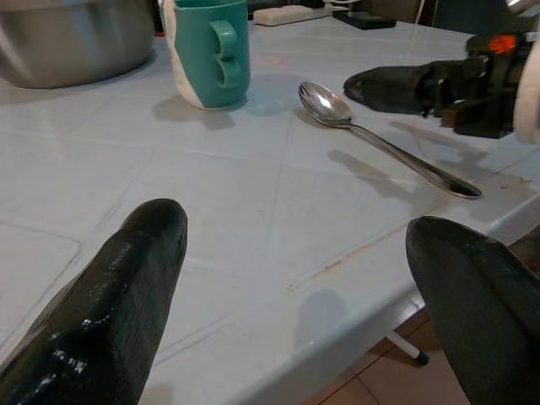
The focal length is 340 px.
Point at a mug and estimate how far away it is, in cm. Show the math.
Position in the image: (207, 51)
Endpoints: (171, 55), (249, 51)
Size in the image = sqrt((249 - 171)^2 + (55 - 51)^2) = 78 px
Physical size: about 7.1 cm
Depth = focal length * physical size / size in the image = 340 * 7.1 / 78 = 30.9 cm
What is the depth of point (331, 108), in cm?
29.7
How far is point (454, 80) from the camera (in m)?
0.19
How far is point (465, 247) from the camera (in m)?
0.07
